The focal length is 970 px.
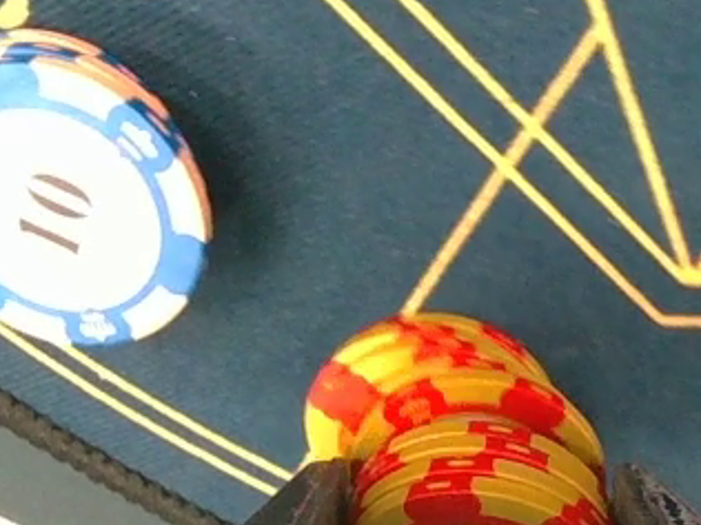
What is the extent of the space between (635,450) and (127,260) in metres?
0.087

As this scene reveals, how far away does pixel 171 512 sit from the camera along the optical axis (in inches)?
7.25

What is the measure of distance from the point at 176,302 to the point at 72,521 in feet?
0.270

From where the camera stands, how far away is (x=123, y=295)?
13.8 centimetres

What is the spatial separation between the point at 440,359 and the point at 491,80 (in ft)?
0.136

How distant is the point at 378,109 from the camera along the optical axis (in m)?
0.140

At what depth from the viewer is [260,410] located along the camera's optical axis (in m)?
0.169

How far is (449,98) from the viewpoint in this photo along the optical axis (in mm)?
137

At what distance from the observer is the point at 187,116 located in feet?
0.479

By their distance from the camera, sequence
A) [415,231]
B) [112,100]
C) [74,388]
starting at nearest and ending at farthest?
1. [112,100]
2. [415,231]
3. [74,388]

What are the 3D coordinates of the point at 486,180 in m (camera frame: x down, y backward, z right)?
(-0.012, -0.141, 0.020)

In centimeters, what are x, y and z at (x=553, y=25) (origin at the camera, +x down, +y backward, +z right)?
(-3.1, -12.9, 2.7)

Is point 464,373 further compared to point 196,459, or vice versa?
point 196,459

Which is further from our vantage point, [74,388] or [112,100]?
[74,388]

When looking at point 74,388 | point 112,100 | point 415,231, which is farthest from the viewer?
point 74,388

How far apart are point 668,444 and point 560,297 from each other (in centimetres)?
3.4

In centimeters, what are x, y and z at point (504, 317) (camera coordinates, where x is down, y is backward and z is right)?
(0.9, -15.1, 2.4)

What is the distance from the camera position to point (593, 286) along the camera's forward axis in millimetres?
145

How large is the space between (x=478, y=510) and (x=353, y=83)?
2.42 inches

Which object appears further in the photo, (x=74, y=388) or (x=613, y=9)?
(x=74, y=388)

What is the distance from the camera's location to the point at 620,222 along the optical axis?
5.50 inches

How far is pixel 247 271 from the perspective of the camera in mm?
156

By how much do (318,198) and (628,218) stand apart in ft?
0.151
